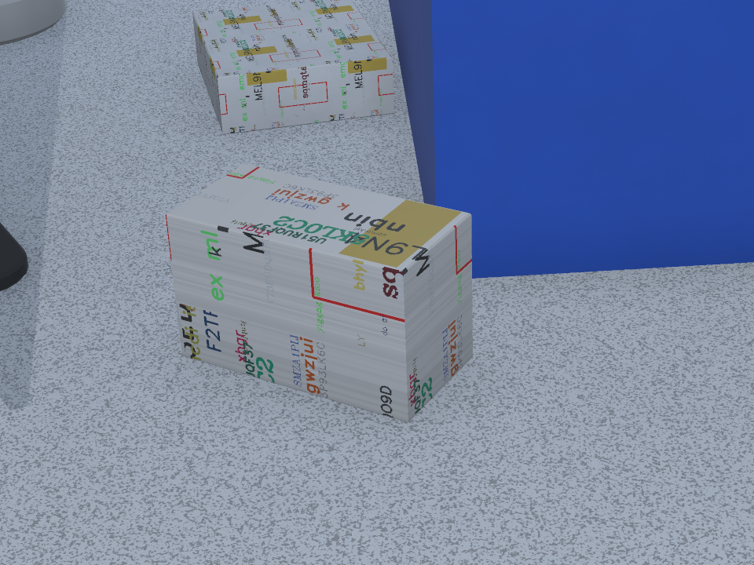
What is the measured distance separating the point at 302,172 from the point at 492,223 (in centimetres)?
17.7

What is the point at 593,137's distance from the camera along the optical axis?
741mm

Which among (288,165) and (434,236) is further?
(288,165)

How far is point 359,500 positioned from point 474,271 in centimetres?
19.4

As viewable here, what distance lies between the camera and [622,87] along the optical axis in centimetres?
72.9

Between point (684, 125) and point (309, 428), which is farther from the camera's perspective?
point (684, 125)

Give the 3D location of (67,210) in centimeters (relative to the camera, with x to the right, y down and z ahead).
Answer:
(-17.8, -4.1, 86.6)

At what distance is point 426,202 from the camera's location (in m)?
0.830

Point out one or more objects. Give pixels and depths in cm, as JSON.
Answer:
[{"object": "box", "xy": [324, 288], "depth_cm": 65.2}]

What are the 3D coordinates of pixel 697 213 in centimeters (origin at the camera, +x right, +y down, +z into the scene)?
(16.3, -3.5, 76.4)

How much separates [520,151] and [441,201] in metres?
0.047

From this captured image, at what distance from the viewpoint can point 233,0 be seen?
1.193m

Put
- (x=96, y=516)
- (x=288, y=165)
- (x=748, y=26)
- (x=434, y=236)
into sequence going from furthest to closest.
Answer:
(x=288, y=165) > (x=748, y=26) > (x=434, y=236) > (x=96, y=516)

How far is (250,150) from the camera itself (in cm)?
93.1

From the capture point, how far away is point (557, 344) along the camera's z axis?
715mm

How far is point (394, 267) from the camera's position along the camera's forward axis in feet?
2.061

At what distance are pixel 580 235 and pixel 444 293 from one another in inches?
5.10

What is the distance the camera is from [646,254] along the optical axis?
774mm
